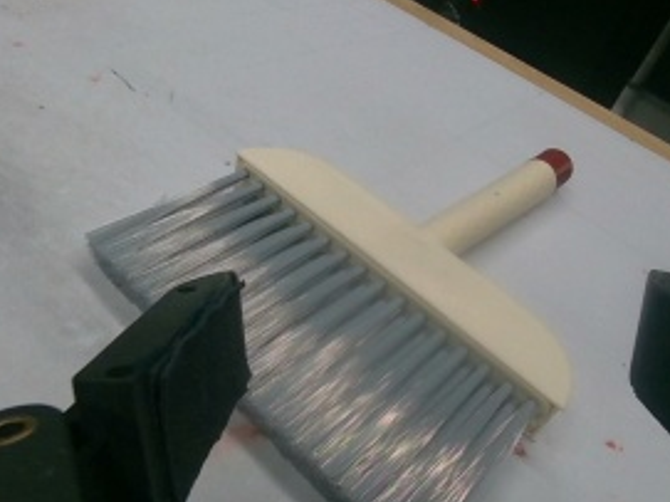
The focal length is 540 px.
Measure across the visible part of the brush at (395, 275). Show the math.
Physical size ≈ 15.4 cm
Opposite edges: (269, 149), (543, 423)
Apparent size = √((543 − 269)² + (423 − 149)²) = 387 px
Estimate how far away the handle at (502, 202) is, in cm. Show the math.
Physical size ≈ 1.9 cm
Opposite edges: (491, 184), (512, 218)
Apparent size = √((512 − 491)² + (218 − 184)²) = 40 px
Distance = focal length × physical size ÷ apparent size = 540 × 1.9 ÷ 40 = 25.6 cm
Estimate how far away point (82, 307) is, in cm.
17.4
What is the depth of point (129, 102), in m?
0.262
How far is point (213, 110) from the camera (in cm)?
27.9
